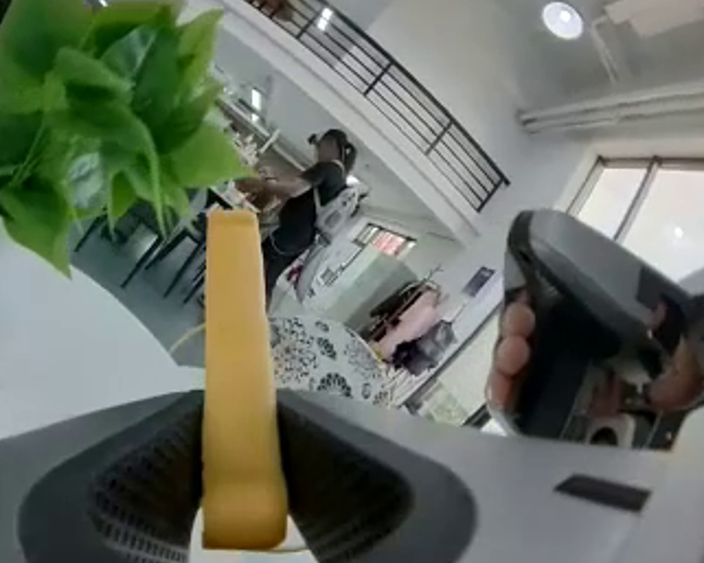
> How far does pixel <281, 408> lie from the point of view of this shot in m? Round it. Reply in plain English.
0.1 metres from the camera.
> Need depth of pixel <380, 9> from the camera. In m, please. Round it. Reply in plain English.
Roughly 3.9 metres from the viewpoint.
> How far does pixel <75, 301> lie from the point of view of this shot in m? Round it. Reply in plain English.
About 0.3 metres.
